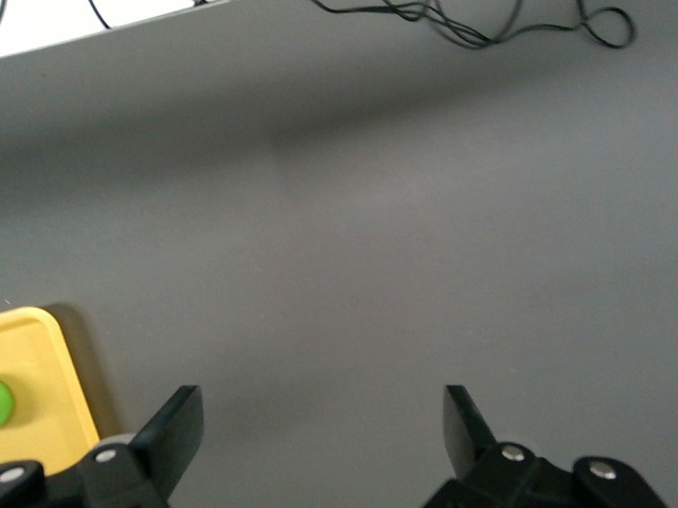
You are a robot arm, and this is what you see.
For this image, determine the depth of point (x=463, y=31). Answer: It's about 21.4 in away.
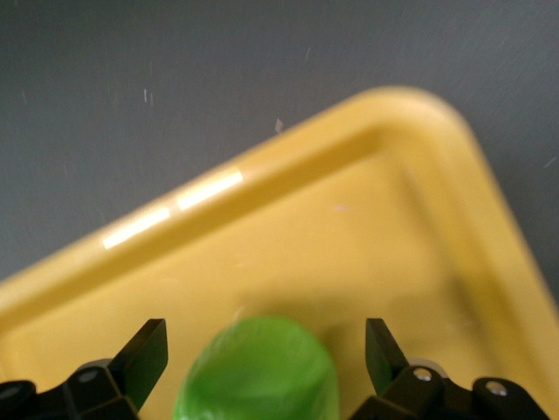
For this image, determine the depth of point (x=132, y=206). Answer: It's about 8.0 in away.
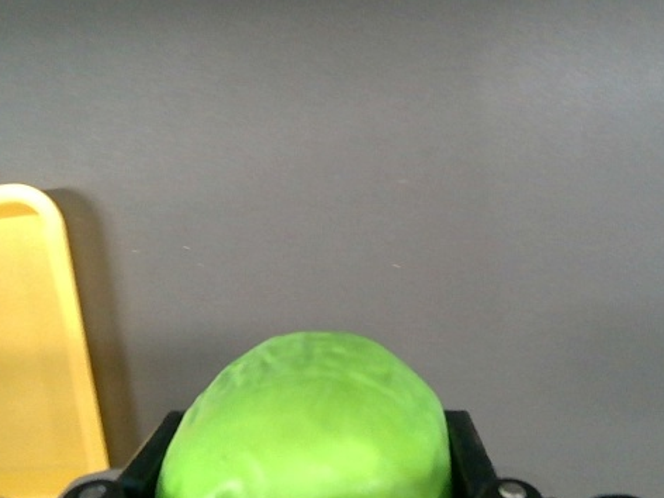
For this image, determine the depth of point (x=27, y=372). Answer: It's about 18.0 in away.
